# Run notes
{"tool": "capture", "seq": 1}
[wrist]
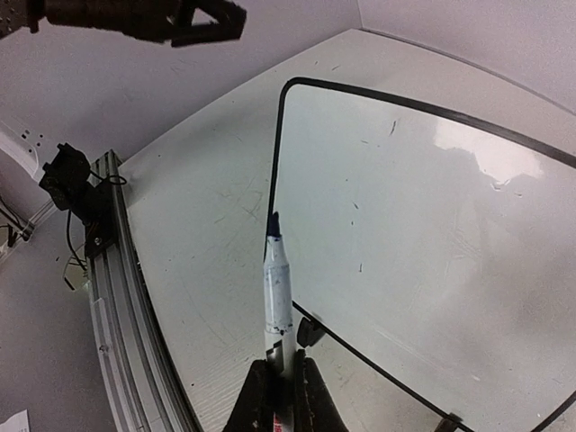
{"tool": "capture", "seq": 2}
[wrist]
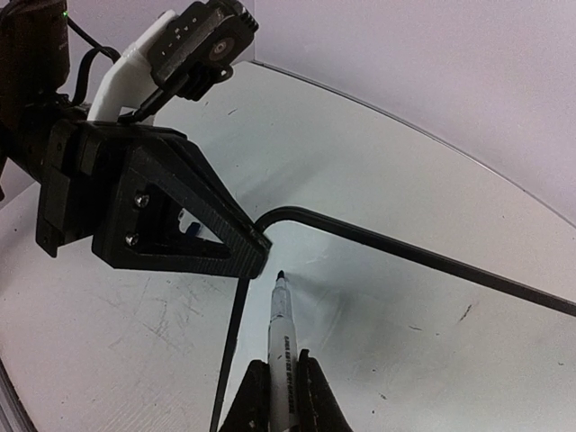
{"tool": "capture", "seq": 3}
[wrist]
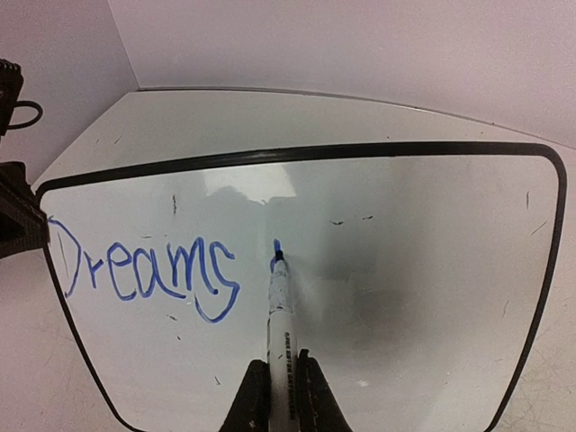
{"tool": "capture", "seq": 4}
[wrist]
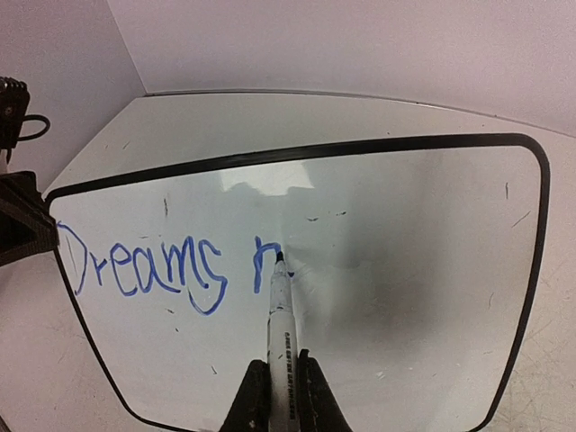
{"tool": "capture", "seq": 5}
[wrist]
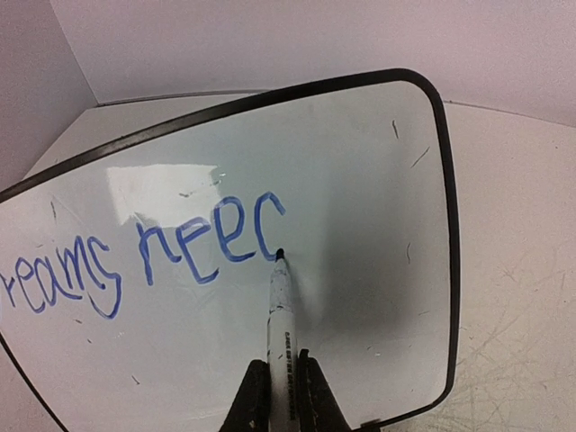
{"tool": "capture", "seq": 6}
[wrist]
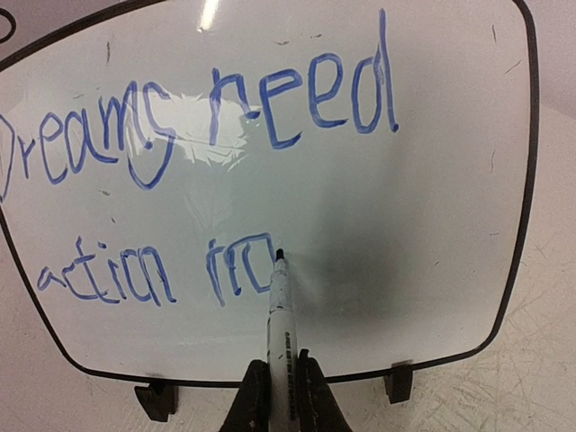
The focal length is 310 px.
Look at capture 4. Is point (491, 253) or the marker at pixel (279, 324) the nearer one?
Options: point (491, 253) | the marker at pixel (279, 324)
the marker at pixel (279, 324)
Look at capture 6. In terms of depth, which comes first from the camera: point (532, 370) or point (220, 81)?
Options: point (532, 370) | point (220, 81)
point (220, 81)
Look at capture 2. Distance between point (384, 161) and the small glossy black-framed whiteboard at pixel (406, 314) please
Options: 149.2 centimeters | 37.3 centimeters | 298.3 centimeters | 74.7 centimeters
37.3 centimeters
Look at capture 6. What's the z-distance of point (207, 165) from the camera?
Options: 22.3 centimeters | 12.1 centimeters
12.1 centimeters
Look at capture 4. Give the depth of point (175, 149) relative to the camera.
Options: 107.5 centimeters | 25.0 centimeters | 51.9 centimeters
51.9 centimeters
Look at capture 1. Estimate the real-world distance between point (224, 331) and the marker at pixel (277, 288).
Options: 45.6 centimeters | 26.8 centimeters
26.8 centimeters
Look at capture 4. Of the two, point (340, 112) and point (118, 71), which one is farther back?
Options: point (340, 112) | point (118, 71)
point (118, 71)
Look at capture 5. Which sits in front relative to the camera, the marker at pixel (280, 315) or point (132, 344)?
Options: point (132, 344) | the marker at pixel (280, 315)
the marker at pixel (280, 315)
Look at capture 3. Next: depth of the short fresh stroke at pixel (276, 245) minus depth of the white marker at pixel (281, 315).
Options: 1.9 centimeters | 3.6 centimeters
3.6 centimeters
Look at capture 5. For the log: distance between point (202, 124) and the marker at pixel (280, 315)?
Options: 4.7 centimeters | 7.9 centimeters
7.9 centimeters
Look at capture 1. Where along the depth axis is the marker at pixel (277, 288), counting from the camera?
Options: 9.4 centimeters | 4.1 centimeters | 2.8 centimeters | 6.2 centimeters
9.4 centimeters
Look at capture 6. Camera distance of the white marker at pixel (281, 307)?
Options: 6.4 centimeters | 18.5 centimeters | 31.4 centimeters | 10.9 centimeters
10.9 centimeters
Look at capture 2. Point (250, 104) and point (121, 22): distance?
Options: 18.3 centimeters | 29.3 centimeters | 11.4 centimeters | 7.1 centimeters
29.3 centimeters
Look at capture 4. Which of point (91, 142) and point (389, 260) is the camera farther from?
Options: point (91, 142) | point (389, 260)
point (91, 142)
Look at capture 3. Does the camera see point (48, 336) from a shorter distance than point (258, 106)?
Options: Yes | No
Yes
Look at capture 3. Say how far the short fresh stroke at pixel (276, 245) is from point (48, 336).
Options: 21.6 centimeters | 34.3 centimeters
34.3 centimeters
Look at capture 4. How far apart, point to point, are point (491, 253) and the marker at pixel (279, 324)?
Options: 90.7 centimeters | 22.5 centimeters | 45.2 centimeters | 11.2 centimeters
11.2 centimeters
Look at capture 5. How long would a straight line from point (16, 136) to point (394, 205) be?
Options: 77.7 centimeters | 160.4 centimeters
77.7 centimeters
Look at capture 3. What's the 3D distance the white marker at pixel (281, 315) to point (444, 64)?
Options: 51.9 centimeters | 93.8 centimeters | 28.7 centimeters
51.9 centimeters
